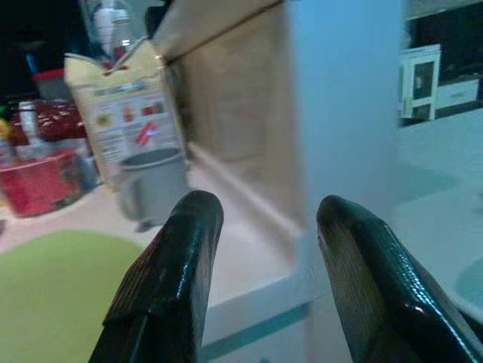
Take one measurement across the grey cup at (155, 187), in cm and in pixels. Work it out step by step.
True size ≈ 8.3 cm
Edges: (119, 197), (186, 180)
Apparent size = √((186 − 119)² + (197 − 180)²) = 69 px
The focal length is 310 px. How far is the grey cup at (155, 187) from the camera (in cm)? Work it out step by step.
Depth = focal length × true size ÷ apparent size = 310 × 8.3 ÷ 69 = 37.3 cm
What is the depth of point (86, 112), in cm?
47.7
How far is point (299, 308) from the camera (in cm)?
28.5
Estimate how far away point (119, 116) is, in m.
0.493
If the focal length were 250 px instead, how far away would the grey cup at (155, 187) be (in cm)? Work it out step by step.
Depth = focal length × true size ÷ apparent size = 250 × 8.3 ÷ 69 = 30.1 cm
